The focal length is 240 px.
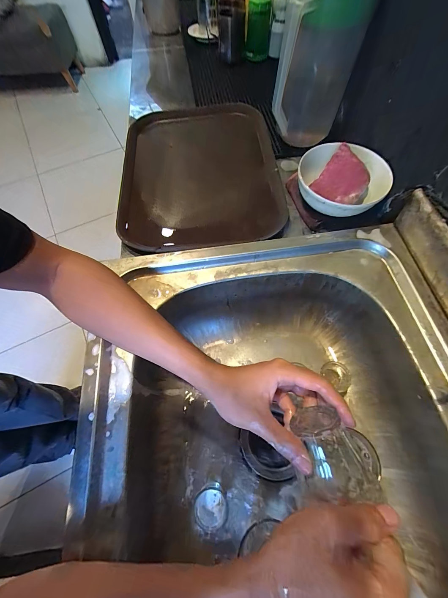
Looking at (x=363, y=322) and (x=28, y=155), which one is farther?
(x=28, y=155)

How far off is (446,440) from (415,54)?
489 mm

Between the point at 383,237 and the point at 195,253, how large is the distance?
30.9cm

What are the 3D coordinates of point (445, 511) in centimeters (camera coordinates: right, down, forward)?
(26.0, 25.0, 28.8)

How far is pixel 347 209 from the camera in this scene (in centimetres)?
37.8

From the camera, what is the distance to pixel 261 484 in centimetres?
36.7

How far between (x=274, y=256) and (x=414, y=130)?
0.278m

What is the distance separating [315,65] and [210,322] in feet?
1.786

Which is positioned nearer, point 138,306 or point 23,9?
point 138,306

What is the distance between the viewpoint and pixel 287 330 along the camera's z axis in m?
0.464

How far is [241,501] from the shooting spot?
0.358 metres

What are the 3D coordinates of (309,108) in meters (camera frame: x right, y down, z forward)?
(0.205, -0.455, 0.585)

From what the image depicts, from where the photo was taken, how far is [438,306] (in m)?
0.340

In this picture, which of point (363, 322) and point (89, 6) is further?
point (89, 6)

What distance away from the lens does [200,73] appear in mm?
835

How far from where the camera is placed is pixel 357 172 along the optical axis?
38.9cm

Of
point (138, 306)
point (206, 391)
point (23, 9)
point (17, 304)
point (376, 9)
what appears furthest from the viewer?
point (23, 9)

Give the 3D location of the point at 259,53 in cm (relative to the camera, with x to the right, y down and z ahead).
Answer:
(10.5, -72.1, 71.7)

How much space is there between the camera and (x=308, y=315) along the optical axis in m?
0.461

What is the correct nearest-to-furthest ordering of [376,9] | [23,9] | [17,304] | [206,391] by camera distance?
[206,391] → [376,9] → [17,304] → [23,9]

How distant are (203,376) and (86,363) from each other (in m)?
0.163

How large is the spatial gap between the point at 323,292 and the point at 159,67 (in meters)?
1.042

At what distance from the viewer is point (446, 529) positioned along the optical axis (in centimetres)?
29.0
